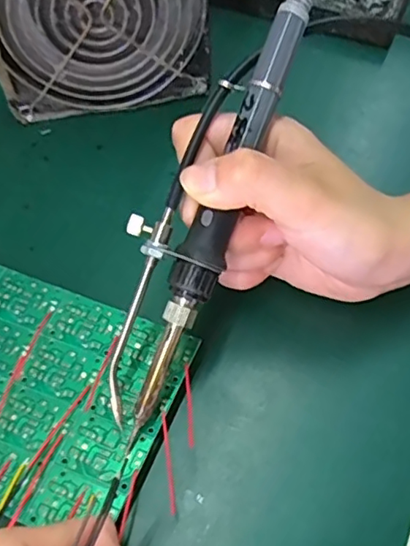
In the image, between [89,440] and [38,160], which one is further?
[38,160]

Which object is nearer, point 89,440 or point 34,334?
point 89,440

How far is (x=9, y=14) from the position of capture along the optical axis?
12.09 inches

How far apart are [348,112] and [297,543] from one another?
375 millimetres

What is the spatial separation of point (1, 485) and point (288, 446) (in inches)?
4.85

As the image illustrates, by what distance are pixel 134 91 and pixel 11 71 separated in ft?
0.230

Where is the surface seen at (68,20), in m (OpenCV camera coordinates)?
(-0.070, -0.127, 0.316)

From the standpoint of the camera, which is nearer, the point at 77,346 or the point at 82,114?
the point at 77,346

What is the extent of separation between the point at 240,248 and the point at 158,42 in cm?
14.9

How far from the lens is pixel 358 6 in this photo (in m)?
0.405

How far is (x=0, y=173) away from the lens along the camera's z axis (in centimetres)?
34.1

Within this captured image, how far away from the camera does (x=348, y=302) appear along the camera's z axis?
28.0cm

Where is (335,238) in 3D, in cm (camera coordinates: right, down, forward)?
(5.2, -1.2, 23.0)

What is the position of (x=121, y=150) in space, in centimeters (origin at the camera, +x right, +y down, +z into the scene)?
(-4.8, -6.9, 34.8)

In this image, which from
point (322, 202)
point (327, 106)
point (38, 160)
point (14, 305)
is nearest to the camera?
point (322, 202)

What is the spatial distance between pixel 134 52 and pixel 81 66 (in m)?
0.031

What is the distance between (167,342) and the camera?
233 millimetres

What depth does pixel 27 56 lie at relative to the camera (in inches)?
12.84

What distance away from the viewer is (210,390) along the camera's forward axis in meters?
0.264

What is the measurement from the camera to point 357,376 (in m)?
0.267

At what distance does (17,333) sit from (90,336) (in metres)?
0.034

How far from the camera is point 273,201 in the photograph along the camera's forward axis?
0.728 feet

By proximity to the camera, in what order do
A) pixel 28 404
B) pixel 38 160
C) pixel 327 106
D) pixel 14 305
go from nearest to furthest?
pixel 28 404 → pixel 14 305 → pixel 38 160 → pixel 327 106
